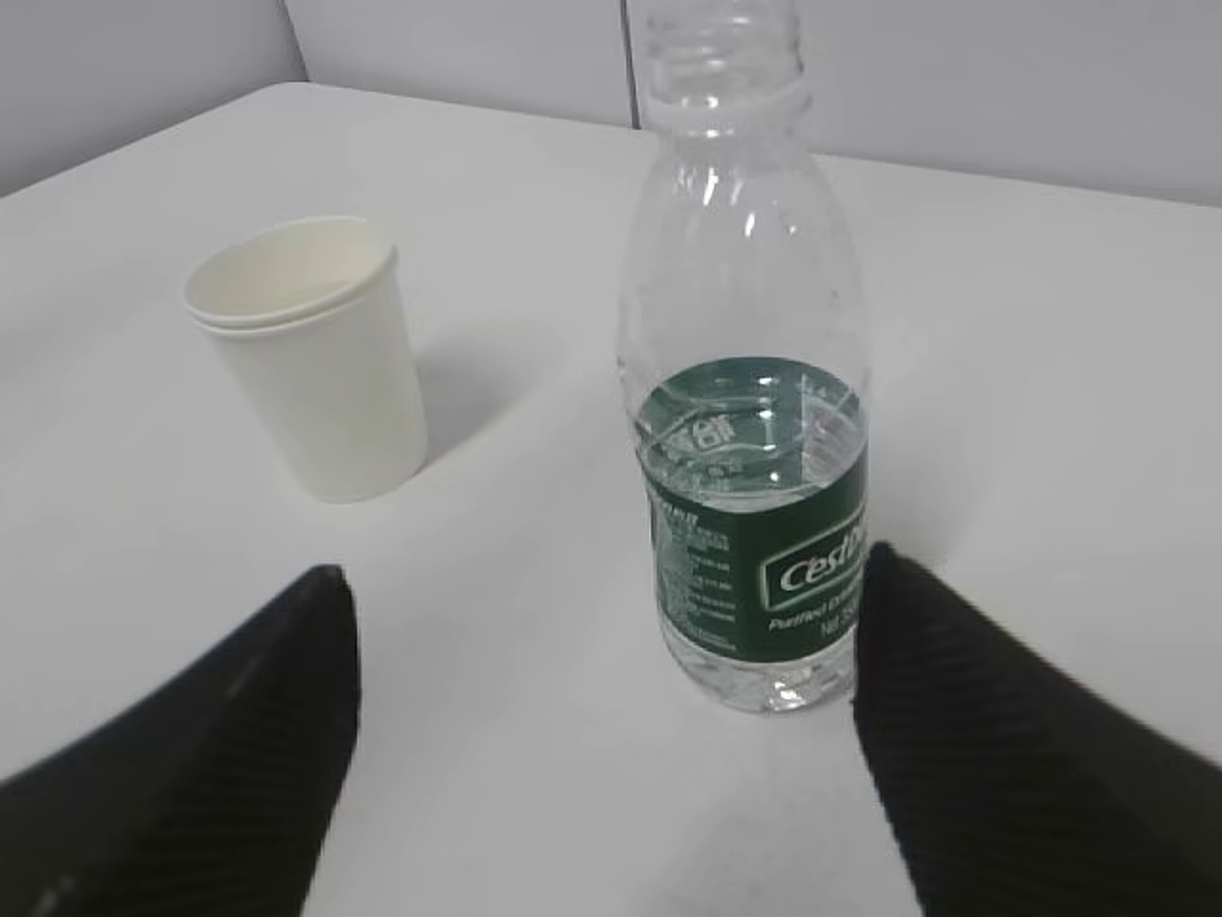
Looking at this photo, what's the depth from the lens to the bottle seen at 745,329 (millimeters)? 193 millimeters
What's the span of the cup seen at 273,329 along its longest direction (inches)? 4.1 inches
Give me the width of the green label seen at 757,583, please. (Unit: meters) 0.051 meters
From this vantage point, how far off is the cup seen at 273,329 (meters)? 0.298 meters
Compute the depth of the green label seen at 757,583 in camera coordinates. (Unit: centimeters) 22.1 centimeters
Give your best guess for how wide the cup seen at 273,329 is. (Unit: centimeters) 6.1 centimeters
